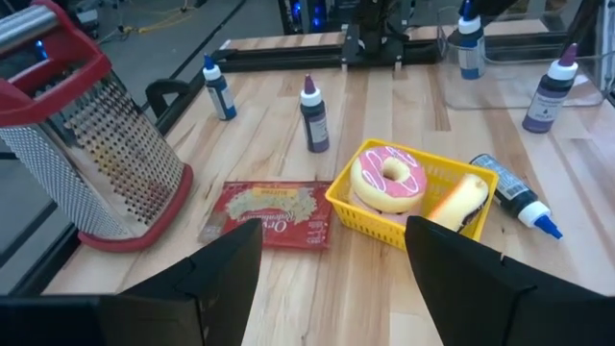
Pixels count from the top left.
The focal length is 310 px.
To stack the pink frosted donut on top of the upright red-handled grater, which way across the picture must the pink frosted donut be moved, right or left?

left

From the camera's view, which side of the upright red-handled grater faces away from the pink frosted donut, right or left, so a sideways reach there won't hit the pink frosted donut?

left

